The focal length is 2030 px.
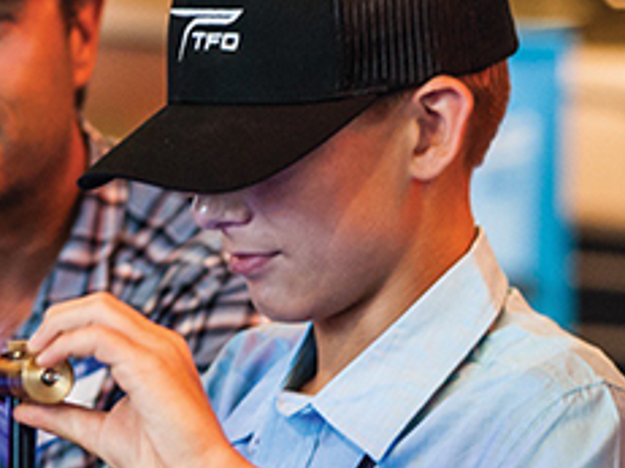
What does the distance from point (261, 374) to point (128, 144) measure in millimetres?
348

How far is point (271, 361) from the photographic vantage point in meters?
1.83

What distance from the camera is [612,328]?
8132 millimetres

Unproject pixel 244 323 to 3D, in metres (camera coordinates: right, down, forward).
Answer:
(-0.07, 0.09, 2.14)

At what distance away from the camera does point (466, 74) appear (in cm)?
163

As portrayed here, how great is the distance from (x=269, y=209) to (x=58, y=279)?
2.51ft

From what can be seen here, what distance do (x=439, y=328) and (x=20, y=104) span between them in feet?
2.54

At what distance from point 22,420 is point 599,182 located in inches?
267

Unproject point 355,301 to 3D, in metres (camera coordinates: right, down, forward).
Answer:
(0.04, 0.06, 1.66)

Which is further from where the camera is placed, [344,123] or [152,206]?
[152,206]

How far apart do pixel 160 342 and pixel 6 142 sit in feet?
2.94

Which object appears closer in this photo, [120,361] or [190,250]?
[120,361]

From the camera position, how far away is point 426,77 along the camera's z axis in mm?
1596

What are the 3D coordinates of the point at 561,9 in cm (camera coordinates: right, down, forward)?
(208, -188, 1712)

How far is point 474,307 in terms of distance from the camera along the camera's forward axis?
1.64 metres

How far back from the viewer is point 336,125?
1.55 meters

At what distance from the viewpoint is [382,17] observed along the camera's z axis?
158 centimetres

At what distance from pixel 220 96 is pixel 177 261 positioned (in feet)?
2.38

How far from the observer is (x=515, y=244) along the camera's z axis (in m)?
6.15

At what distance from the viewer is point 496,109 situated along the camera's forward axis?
170 cm
